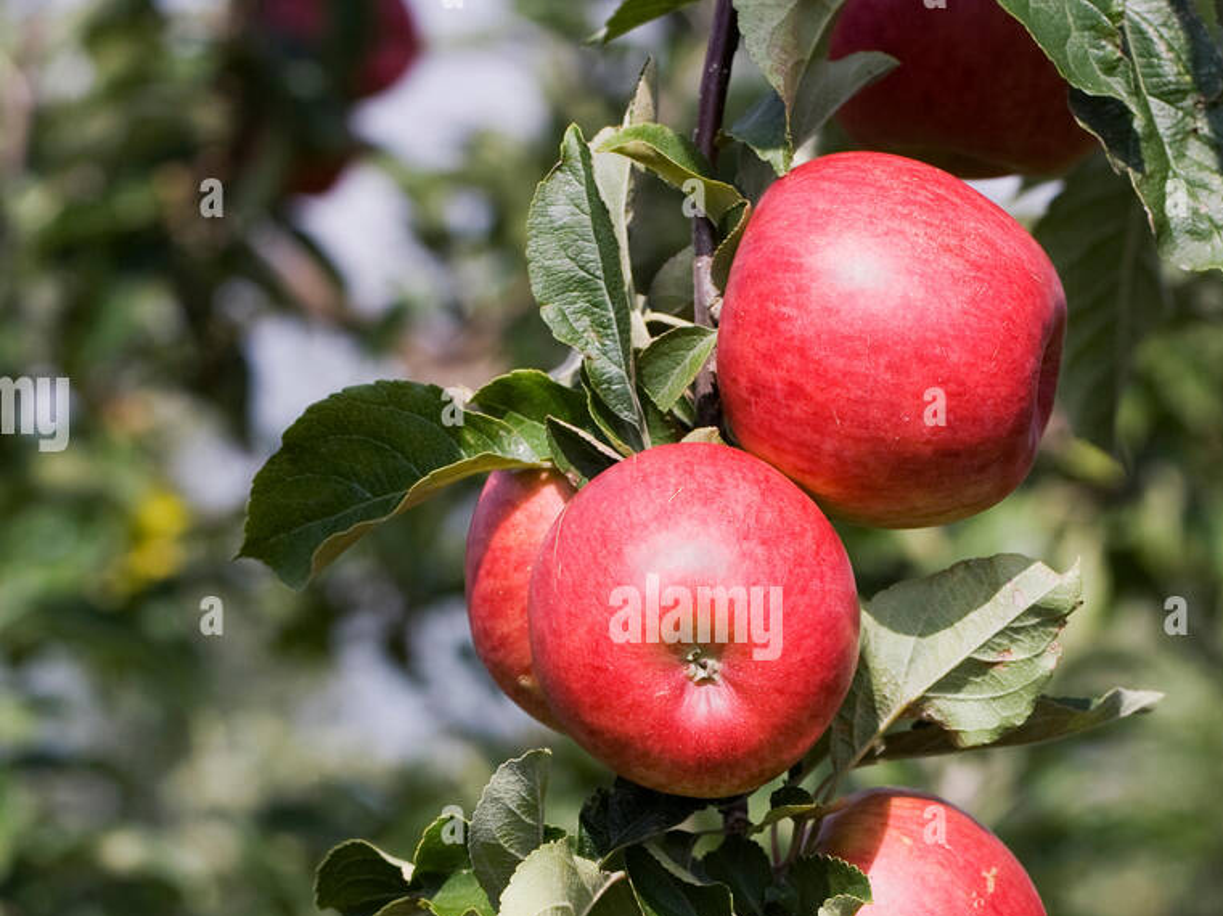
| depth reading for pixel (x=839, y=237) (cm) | 59.4 |
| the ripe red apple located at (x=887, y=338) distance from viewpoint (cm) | 59.1 |
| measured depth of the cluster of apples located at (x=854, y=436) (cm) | 59.0 |
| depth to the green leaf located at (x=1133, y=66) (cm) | 61.4 |
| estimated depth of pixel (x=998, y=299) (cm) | 60.1 |
